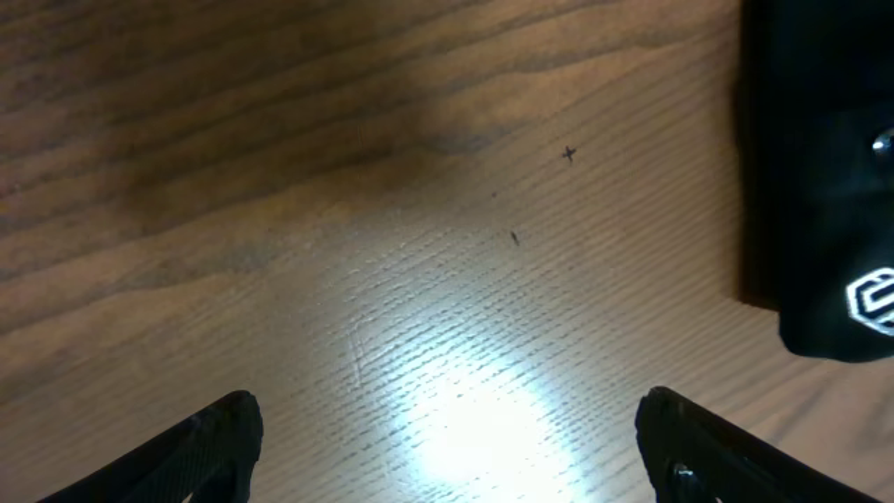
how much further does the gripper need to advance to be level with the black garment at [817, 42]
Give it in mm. About 108 millimeters.
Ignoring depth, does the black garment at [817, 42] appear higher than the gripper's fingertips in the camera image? Yes.
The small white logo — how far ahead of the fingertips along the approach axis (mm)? About 70 millimeters.
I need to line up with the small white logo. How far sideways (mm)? Right 154 millimeters.
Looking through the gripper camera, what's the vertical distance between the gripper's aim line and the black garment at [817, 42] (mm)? Up 69 millimeters.
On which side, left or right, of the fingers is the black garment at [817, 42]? Right.
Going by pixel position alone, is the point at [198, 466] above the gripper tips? No.
